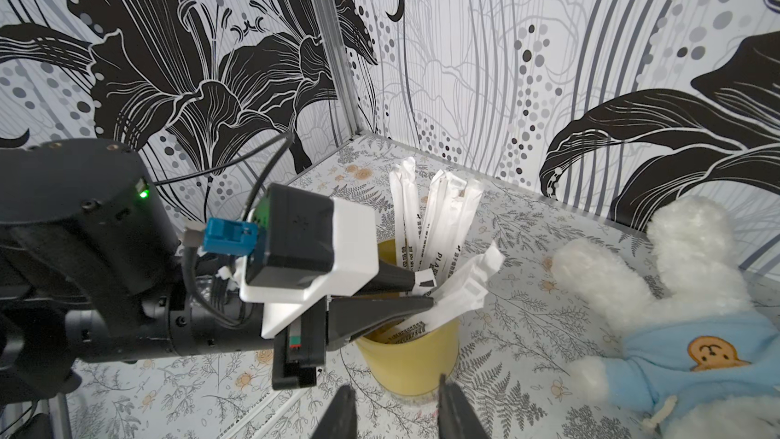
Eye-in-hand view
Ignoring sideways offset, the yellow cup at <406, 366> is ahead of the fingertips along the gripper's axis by 0.136 m.
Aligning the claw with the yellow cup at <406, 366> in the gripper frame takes 0.007 m right and 0.147 m down.
